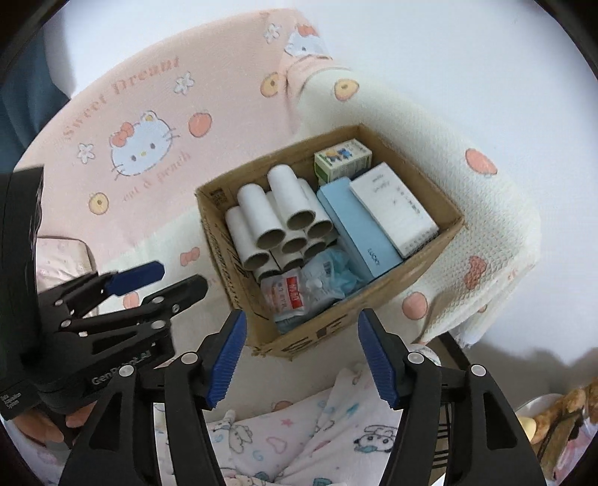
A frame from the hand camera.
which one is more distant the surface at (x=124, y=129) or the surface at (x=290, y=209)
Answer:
surface at (x=124, y=129)
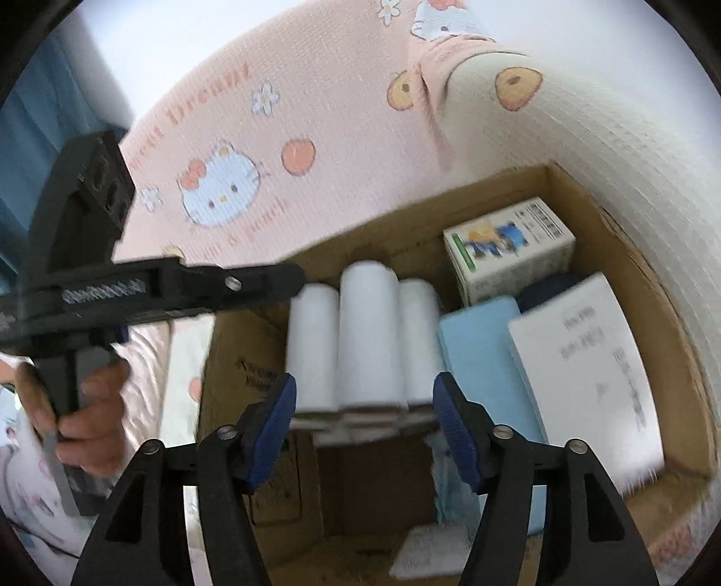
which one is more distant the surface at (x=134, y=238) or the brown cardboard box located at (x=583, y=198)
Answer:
surface at (x=134, y=238)
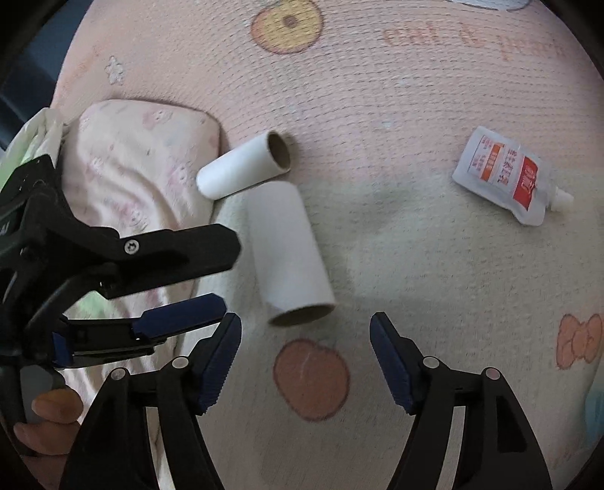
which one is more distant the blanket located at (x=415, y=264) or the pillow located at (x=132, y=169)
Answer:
pillow
